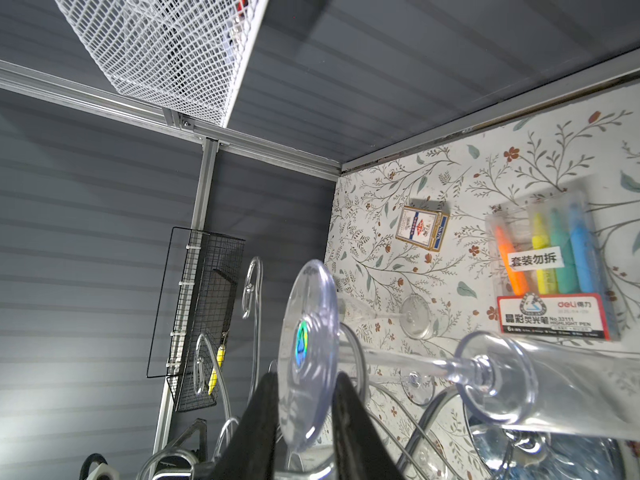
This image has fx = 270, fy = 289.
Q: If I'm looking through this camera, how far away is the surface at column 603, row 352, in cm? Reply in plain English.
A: The depth of the surface at column 603, row 352 is 27cm.
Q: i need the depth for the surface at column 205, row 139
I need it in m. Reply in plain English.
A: The distance from the camera to the surface at column 205, row 139 is 0.69m.
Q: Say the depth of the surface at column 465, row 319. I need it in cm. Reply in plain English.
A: In this image, the depth of the surface at column 465, row 319 is roughly 39cm.
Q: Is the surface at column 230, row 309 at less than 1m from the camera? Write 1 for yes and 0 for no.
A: 1
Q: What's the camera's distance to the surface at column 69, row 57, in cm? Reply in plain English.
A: The estimated depth of the surface at column 69, row 57 from the camera is 46cm.
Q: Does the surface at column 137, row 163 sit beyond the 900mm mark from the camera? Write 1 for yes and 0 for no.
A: 0
